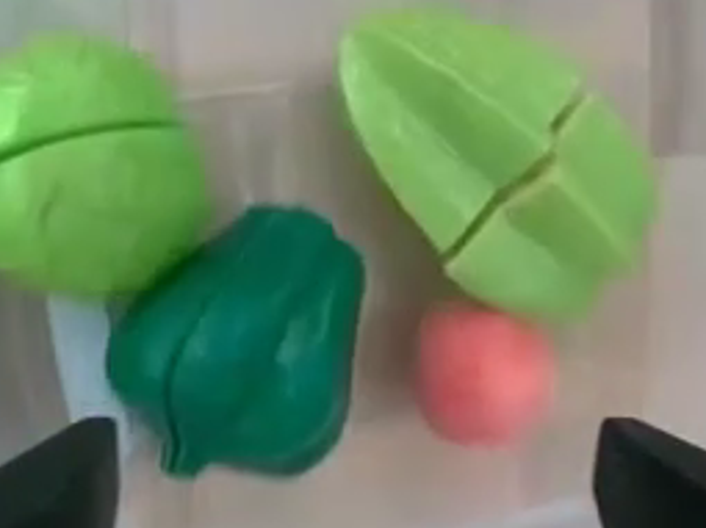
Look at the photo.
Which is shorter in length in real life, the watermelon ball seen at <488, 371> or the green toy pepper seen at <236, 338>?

watermelon ball

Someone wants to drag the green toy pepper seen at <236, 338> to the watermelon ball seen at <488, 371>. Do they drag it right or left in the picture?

right

